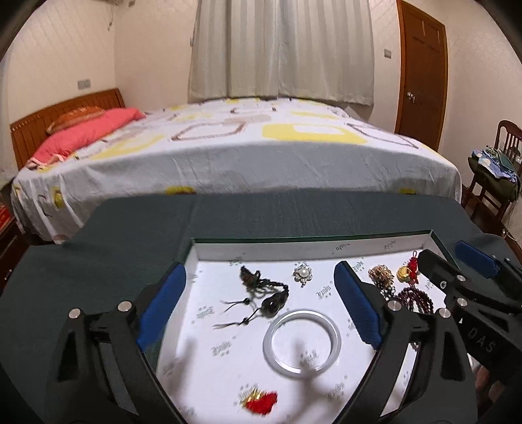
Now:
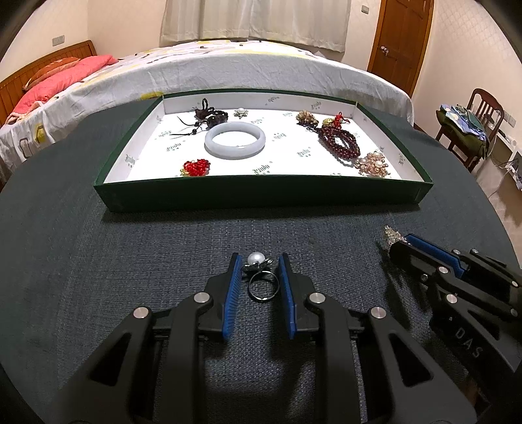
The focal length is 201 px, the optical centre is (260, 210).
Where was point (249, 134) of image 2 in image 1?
[317, 325]
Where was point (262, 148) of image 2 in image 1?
[337, 356]
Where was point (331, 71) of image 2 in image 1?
[387, 159]
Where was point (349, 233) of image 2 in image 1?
out of view
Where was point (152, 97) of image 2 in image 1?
[179, 192]
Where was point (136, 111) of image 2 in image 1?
[160, 222]
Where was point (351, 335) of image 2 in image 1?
on the gripper
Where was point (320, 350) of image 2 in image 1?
on the gripper
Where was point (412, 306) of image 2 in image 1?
out of view
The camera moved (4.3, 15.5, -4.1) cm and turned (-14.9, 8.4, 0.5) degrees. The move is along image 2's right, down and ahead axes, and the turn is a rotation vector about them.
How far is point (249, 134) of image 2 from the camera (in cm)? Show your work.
In image 1: (317, 325)
Lens distortion: too large to triangulate
Depth ≈ 23.4 cm
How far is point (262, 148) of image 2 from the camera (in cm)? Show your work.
In image 1: (337, 356)
Lens distortion: too large to triangulate
Depth ≈ 21.4 cm
